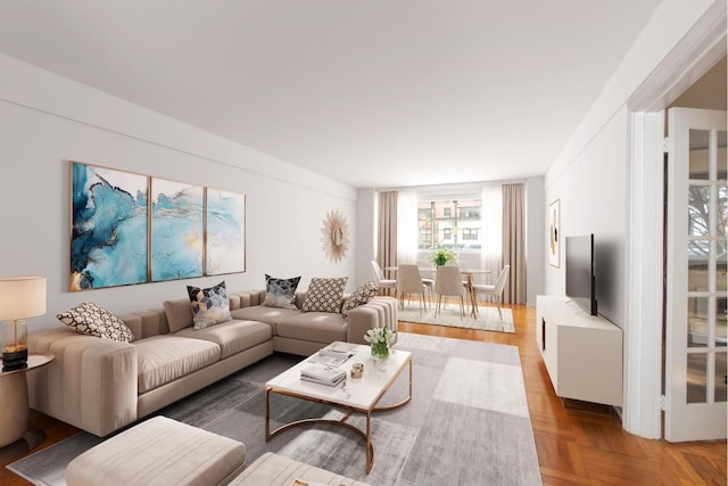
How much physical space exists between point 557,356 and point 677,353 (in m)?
0.66

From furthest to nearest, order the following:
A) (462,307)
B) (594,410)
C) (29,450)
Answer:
(462,307), (594,410), (29,450)

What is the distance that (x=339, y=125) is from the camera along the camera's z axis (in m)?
3.64

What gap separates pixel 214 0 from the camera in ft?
5.74

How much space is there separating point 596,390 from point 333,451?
1.88 meters

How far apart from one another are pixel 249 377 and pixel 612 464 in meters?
2.72

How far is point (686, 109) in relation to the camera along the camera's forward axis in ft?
6.59

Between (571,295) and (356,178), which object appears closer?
(571,295)

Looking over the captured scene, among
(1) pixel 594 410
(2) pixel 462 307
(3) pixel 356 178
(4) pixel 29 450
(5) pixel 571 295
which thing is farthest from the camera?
(3) pixel 356 178

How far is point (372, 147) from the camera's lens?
4449mm

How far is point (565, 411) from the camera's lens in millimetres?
2418

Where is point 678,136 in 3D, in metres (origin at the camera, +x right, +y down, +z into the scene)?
(1.94, -0.66, 2.01)

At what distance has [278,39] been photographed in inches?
82.2

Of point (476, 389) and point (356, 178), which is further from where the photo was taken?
point (356, 178)

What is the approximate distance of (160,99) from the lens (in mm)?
2975

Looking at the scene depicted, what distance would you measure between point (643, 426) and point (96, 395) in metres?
3.37

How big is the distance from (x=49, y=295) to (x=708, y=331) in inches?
180

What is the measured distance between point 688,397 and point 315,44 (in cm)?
325

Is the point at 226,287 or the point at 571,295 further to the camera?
the point at 226,287

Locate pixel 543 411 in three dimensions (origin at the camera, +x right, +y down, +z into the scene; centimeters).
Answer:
(133, 125, 242)

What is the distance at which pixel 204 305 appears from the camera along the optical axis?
3.17 metres

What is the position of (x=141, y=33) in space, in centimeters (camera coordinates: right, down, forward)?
(-138, -130, 203)

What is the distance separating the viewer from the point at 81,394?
6.44 ft
